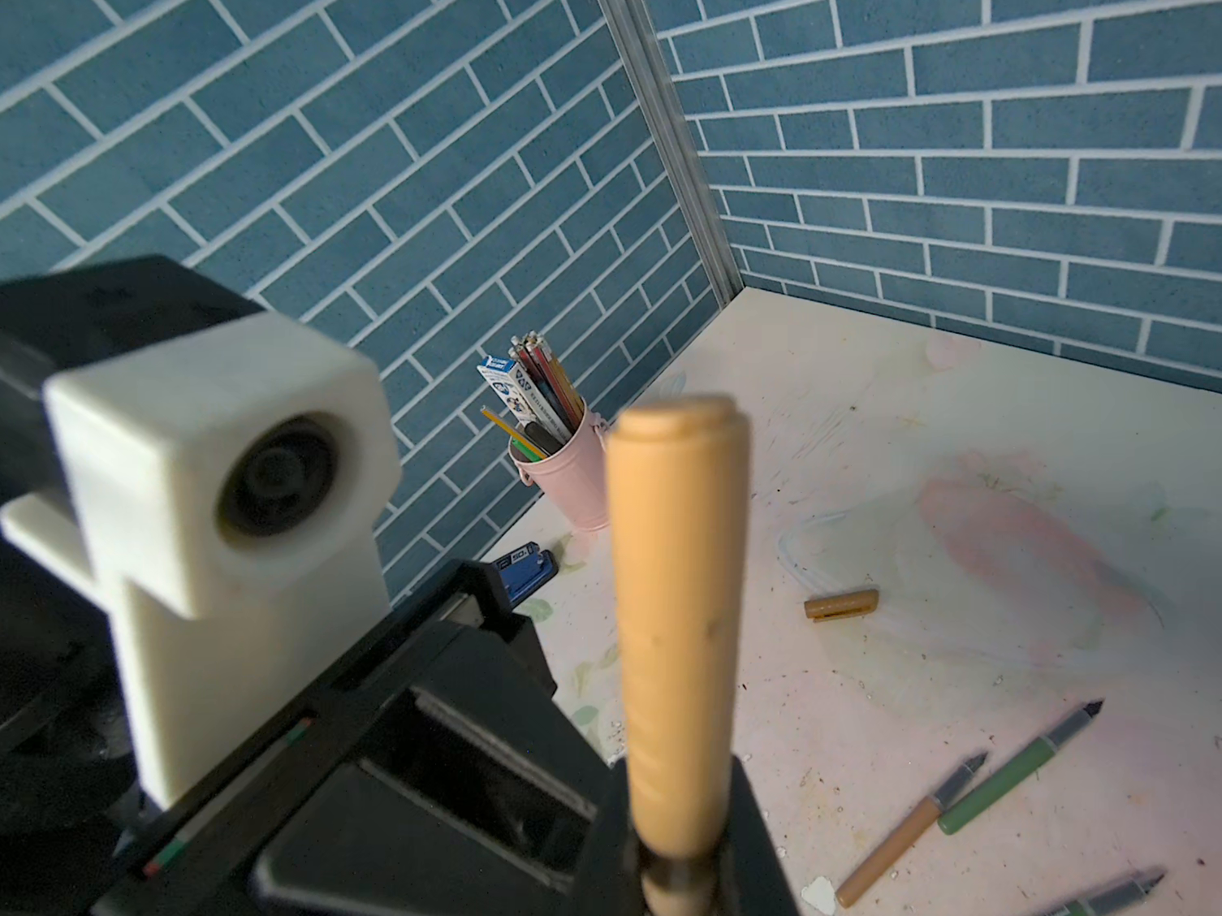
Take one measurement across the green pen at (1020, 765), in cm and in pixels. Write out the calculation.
Actual size ≈ 12.5 cm
Edges: (941, 829), (1102, 702)
Apparent size = √((1102 - 941)² + (829 - 702)²) = 205 px
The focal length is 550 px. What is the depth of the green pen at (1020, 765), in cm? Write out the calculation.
Depth = focal length × actual size / apparent size = 550 × 12.5 / 205 = 33.5 cm
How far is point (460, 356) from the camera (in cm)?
61.6
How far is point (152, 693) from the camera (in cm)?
8.5
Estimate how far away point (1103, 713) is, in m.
0.34
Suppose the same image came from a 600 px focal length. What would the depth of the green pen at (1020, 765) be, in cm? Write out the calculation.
Depth = focal length × actual size / apparent size = 600 × 12.5 / 205 = 36.6 cm
